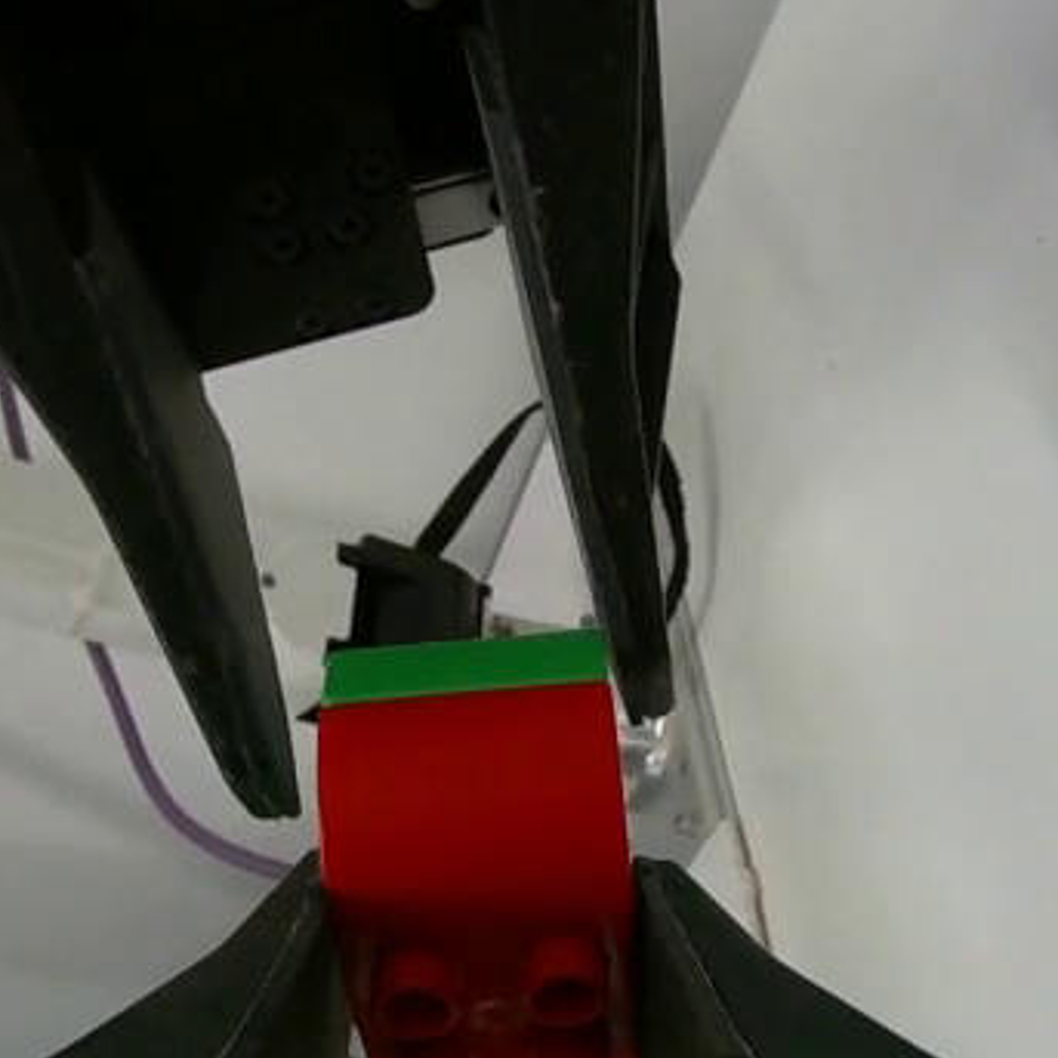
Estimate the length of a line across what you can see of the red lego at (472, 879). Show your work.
Real size ~ 3.1 cm
Opposite edges: (328, 892), (626, 867)
Apparent size = sqrt((626 - 328)**2 + (892 - 867)**2) = 299 px
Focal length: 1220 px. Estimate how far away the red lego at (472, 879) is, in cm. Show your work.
Depth = focal length * real size / apparent size = 1220 * 3.1 / 299 = 12.6 cm
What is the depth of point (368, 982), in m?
0.129
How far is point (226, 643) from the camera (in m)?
0.139
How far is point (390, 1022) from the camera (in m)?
0.126
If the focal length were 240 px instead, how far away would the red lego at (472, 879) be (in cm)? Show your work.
Depth = focal length * real size / apparent size = 240 * 3.1 / 299 = 2.5 cm
